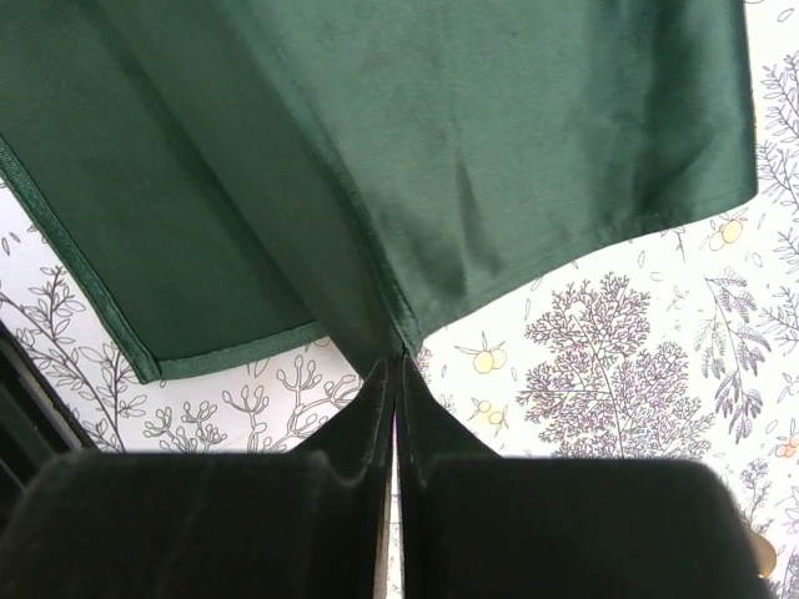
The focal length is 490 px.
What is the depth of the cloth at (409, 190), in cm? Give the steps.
Physical span ≈ 26.0 cm
Opposite edges: (14, 190), (754, 190)
Span in the image = 754 - 14 = 740 px
Depth = focal length × physical span / span in the image = 490 × 26.0 / 740 = 17.2 cm
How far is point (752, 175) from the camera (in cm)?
18.3
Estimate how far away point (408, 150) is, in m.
0.17
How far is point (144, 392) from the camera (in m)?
0.19
